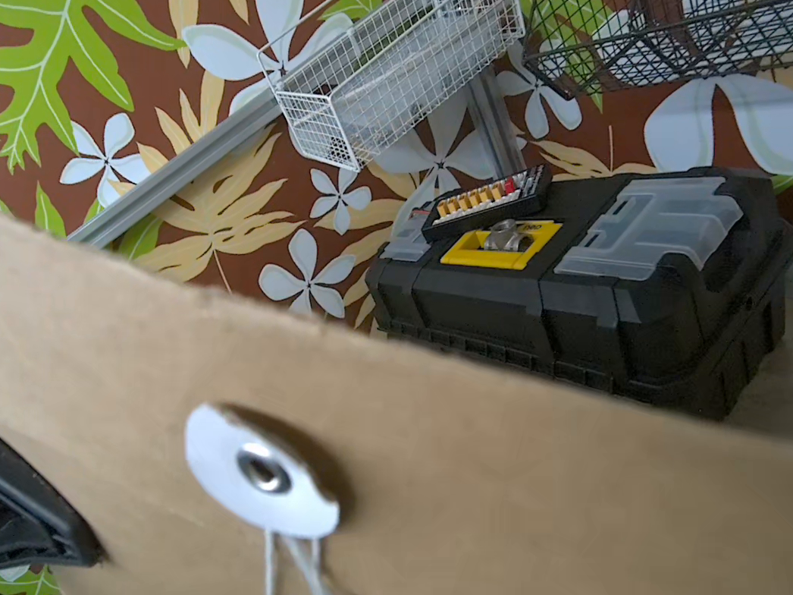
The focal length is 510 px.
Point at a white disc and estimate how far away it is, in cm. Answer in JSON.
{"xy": [246, 465], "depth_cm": 7.9}
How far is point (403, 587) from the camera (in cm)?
8.1
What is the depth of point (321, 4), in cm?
65.3
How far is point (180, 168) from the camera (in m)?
0.617
